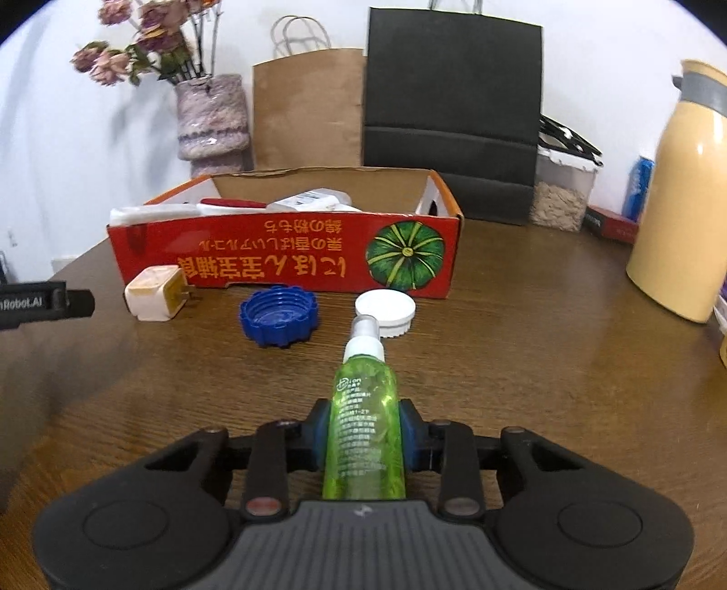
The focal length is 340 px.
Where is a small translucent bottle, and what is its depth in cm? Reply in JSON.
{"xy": [364, 461], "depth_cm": 10.4}
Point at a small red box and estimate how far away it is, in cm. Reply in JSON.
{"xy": [392, 244], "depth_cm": 24.5}
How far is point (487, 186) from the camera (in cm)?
43.5
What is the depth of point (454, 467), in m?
0.071
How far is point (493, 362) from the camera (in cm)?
20.9
